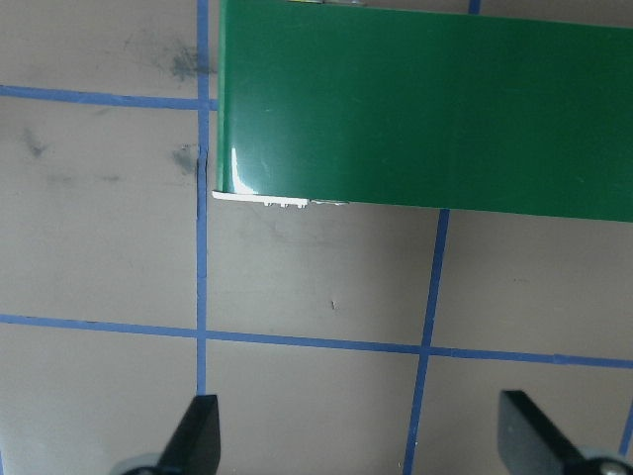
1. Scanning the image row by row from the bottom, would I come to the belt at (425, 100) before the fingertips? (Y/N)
N
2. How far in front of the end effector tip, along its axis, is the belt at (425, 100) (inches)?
8.5 in
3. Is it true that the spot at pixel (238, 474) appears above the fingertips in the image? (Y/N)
N
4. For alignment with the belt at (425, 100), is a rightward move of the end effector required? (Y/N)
Y
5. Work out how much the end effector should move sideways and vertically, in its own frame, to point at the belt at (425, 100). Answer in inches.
right by 2.8 in / up by 5.7 in
